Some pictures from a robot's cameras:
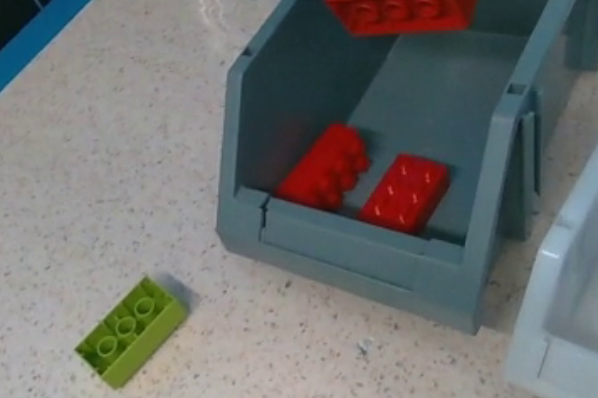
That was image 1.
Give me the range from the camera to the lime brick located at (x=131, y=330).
about 16 inches
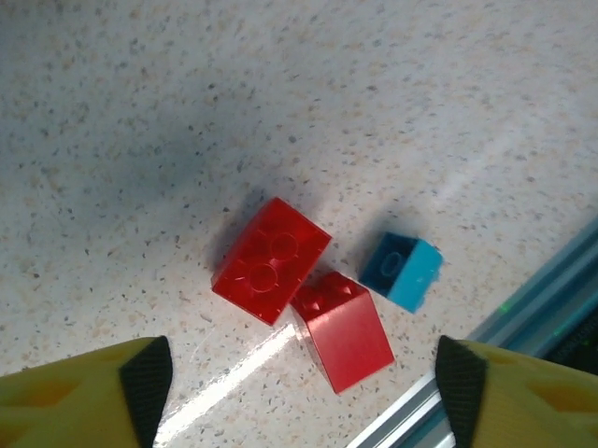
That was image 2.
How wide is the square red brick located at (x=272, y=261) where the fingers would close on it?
about 2 inches
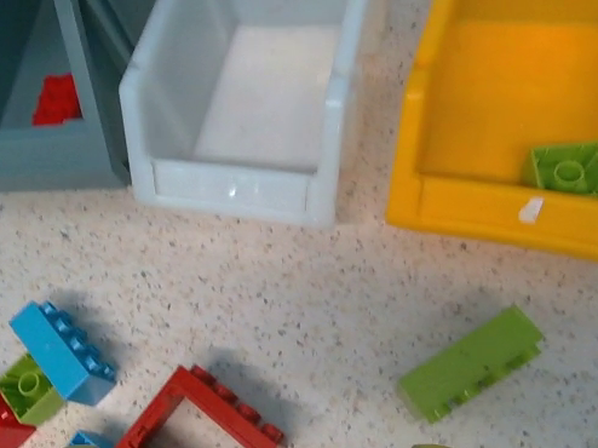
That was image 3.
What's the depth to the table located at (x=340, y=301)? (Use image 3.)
about 10 inches
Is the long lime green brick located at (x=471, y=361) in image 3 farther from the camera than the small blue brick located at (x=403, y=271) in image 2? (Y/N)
Y
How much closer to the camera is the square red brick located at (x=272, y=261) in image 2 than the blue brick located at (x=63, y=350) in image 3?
4 inches
